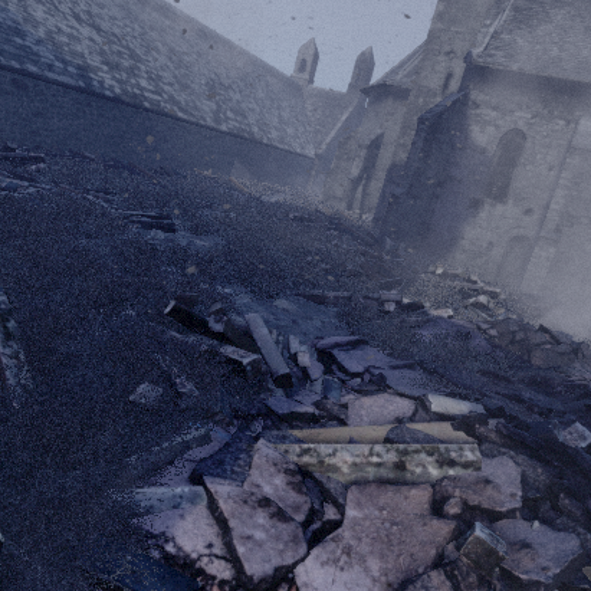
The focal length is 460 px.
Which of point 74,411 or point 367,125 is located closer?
point 74,411

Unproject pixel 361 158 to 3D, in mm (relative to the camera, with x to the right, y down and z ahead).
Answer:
(3541, -7209, 23777)

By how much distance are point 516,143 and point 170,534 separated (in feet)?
55.7

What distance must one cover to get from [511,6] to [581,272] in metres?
10.2

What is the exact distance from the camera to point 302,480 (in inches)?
135

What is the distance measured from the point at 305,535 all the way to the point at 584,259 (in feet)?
51.6

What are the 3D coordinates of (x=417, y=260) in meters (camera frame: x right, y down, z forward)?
(3.90, -1.11, 14.29)

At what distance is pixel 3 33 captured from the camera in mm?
15257

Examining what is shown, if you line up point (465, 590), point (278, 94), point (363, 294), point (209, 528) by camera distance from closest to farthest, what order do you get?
point (465, 590) → point (209, 528) → point (363, 294) → point (278, 94)

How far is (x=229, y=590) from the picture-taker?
2683 mm

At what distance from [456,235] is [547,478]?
47.9 feet

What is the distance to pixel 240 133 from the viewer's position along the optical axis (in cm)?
2646

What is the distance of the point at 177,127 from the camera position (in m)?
22.1

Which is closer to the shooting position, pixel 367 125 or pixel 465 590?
pixel 465 590

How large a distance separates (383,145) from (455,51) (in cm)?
652

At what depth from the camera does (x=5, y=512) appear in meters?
2.60

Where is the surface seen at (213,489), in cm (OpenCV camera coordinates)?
(-53, 128, 312)

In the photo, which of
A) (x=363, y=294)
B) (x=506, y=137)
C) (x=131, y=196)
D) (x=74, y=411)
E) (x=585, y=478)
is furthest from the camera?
(x=506, y=137)

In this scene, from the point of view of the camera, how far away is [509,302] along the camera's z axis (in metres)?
11.4

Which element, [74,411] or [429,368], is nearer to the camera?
[74,411]

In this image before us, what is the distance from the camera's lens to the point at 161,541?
2.83 metres

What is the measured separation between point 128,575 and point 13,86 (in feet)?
56.7

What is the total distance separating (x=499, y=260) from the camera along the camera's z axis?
53.4ft
